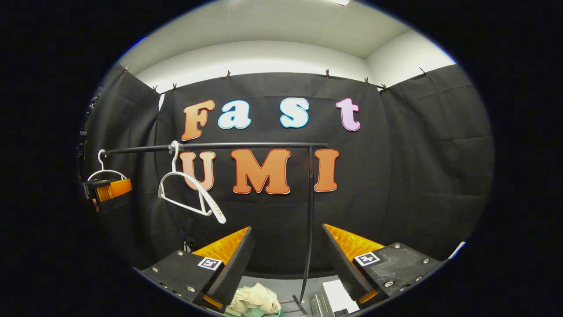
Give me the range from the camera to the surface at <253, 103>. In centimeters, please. 88.9 cm
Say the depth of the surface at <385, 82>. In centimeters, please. 134.3 cm
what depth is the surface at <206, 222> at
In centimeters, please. 87.3 cm
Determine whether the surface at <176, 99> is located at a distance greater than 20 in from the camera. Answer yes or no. Yes
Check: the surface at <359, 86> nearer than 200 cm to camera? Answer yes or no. Yes
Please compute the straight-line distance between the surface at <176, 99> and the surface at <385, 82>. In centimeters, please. 266.5 cm
